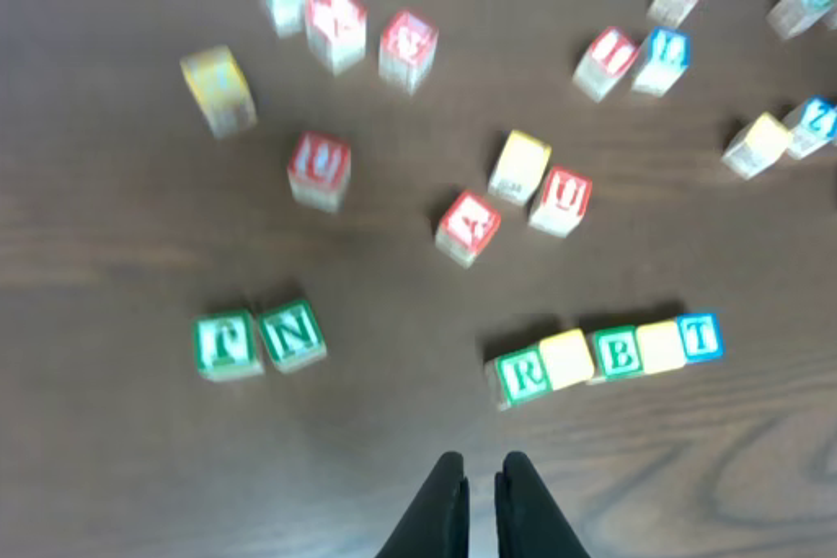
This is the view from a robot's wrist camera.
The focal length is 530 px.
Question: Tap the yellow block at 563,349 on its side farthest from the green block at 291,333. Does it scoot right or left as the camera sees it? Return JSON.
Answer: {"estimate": "left"}

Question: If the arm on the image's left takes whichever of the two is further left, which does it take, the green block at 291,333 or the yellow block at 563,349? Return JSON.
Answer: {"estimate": "the green block"}

